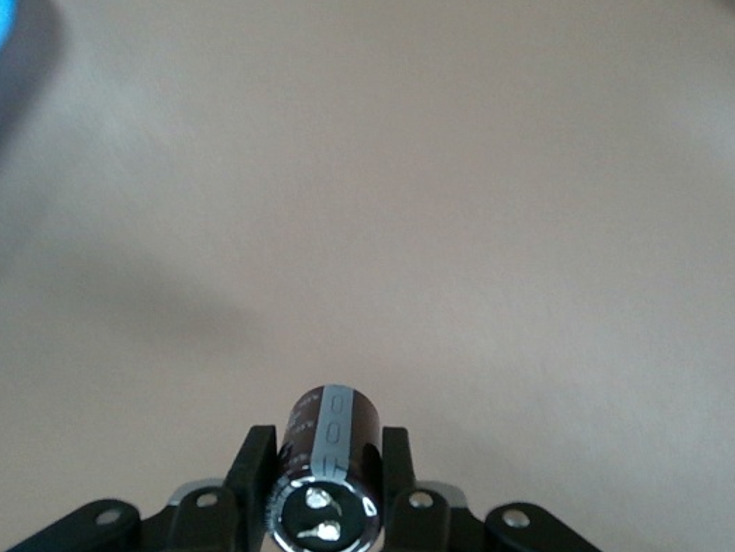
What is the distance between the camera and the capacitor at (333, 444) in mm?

The camera depth at the capacitor at (333, 444) is 139 mm.

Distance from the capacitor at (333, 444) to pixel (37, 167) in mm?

Going straight from pixel (37, 167) to the capacitor at (333, 444) covers 241 mm.

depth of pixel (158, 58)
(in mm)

Looking through the camera, pixel (158, 58) is about 287 mm away.

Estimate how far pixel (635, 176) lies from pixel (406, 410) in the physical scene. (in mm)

The direct distance between pixel (406, 410) and pixel (635, 176) works out to 186 mm.

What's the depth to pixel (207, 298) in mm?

The depth of pixel (207, 298) is 292 mm.

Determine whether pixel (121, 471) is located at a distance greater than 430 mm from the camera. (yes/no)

No

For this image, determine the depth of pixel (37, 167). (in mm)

The distance from the camera to pixel (37, 167) is 283 mm.

